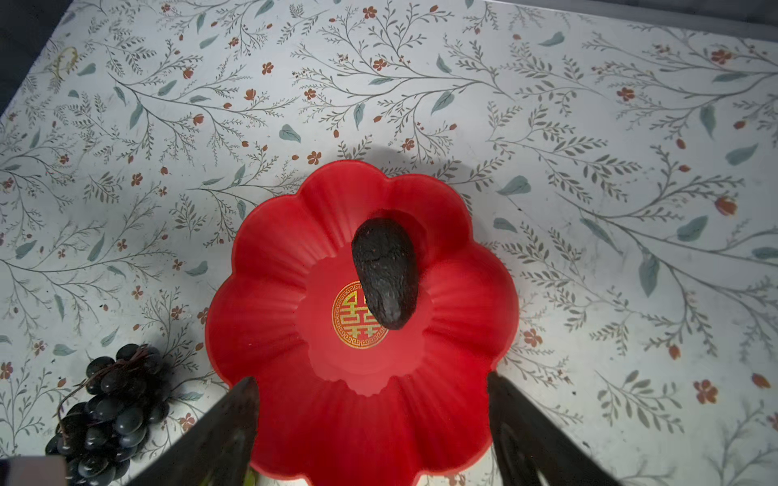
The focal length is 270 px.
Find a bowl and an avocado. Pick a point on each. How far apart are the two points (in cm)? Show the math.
Bowl: pixel (374, 407), depth: about 24.0 cm
Avocado: pixel (382, 247), depth: about 22.4 cm
Difference across the image: about 13.3 cm
Depth difference = 24.0 - 22.4 = 1.6 cm
Straight-line distance = sqrt(difference across the image^2 + depth difference^2) = sqrt(13.3^2 + 1.6^2) = 13.4 cm
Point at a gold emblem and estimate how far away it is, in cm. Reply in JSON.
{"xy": [358, 328], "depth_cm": 26.4}
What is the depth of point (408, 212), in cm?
25.4
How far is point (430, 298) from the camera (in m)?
0.258
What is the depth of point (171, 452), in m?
0.063
